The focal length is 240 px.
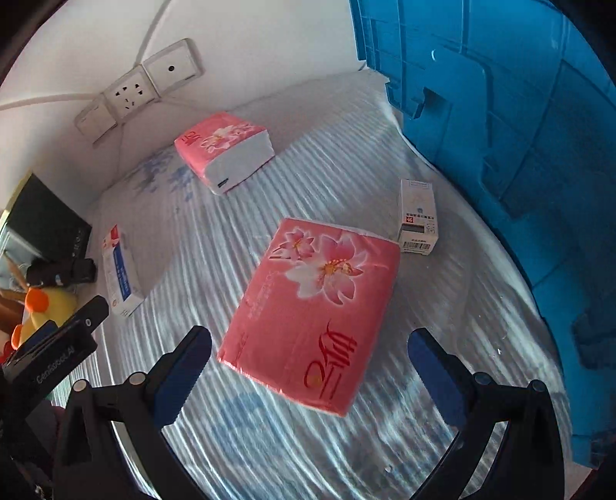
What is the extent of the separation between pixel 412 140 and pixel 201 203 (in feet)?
0.833

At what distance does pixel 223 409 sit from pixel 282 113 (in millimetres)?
379

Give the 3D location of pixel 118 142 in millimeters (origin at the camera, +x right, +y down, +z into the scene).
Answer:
(-344, -216, 290)

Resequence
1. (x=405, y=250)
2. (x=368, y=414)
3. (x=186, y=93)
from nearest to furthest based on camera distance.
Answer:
(x=368, y=414) < (x=405, y=250) < (x=186, y=93)

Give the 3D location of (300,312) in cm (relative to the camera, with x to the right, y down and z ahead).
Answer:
(-0.3, 2.9, 13.3)

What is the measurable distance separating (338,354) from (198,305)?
139 mm

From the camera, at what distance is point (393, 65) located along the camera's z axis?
133mm

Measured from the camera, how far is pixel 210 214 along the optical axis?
24.1 centimetres

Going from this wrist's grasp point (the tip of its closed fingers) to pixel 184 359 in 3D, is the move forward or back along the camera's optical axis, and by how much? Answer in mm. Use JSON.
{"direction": "back", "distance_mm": 50}

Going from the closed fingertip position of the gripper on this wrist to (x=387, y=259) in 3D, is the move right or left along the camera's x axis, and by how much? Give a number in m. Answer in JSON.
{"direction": "right", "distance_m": 0.048}

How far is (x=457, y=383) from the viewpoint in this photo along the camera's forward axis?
6.2 centimetres

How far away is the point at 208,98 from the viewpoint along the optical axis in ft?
1.048

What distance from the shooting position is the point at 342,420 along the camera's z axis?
140 millimetres

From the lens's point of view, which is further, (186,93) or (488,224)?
(186,93)

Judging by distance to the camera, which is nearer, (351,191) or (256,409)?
(256,409)

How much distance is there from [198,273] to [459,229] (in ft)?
0.816

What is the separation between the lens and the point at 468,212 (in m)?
0.185

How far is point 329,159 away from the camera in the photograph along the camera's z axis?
248 millimetres

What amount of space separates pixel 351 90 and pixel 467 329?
38.8 cm

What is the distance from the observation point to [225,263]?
0.689 ft

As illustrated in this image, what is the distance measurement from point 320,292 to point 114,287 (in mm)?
232

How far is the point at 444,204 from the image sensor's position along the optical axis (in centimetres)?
19.5

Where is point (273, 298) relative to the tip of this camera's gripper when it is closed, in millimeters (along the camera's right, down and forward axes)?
(-21, -14, 11)

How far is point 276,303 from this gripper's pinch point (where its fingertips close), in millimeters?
24

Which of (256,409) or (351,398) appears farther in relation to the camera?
(256,409)

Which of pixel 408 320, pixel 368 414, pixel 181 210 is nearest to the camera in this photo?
pixel 368 414

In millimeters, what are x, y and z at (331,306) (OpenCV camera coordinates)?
(14, 26, 131)
